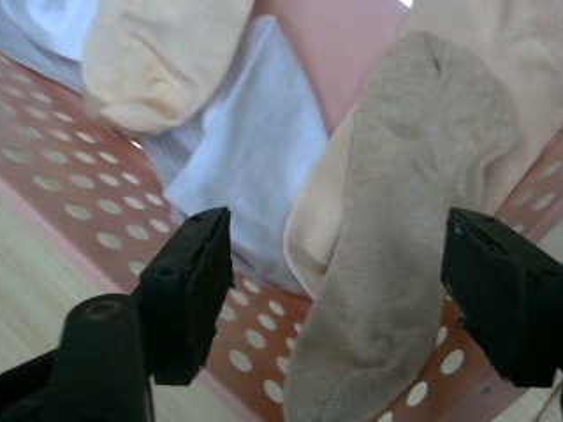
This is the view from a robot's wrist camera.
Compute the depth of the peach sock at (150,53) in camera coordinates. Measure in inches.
Close to 6.7 inches.
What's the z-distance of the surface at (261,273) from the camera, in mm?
Approximately 171 millimetres.
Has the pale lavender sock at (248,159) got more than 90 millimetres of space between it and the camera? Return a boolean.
true
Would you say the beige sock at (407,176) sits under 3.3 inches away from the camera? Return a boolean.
false
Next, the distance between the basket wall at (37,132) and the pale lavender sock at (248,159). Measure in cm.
It comes to 8.5 centimetres.
